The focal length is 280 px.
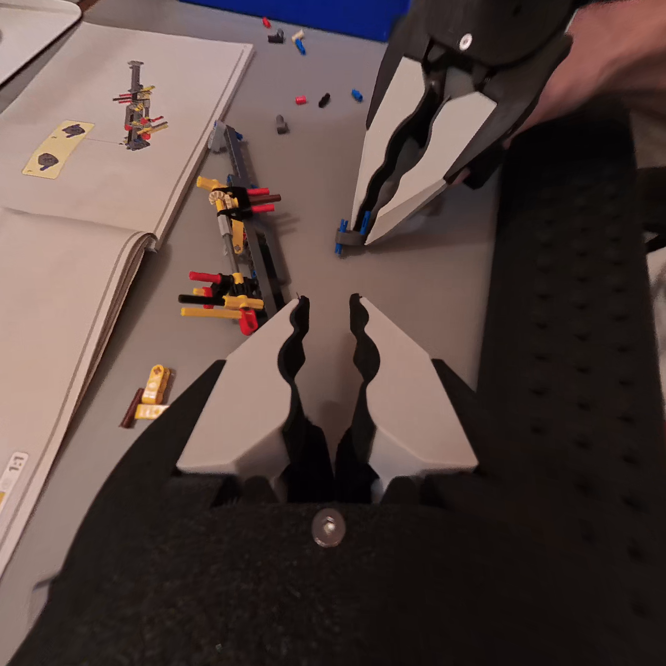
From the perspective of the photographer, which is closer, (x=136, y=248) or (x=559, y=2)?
(x=559, y=2)

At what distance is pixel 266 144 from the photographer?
0.256 m

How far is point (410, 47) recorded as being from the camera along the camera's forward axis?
16.4 cm

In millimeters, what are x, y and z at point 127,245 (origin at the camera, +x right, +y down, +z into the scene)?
(-140, -60, 190)

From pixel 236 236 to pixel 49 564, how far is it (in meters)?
0.208

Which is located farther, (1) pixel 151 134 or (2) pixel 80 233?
(1) pixel 151 134

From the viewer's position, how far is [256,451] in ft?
0.217

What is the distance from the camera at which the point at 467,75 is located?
0.164 meters

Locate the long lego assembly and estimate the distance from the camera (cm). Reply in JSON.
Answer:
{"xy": [248, 245], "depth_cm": 19.2}

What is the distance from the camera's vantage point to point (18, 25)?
309 mm

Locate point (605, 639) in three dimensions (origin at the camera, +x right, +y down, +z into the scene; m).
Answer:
(0.040, 0.045, 0.041)

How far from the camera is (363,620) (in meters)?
0.040

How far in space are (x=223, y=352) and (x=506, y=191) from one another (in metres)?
0.256

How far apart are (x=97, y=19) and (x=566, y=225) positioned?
0.541 meters

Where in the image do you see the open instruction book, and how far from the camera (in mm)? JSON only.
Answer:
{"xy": [108, 187], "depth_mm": 228}

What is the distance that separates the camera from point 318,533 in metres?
0.050

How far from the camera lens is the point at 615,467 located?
0.146 m

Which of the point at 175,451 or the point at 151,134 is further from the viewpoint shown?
the point at 151,134

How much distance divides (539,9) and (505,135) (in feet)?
0.160
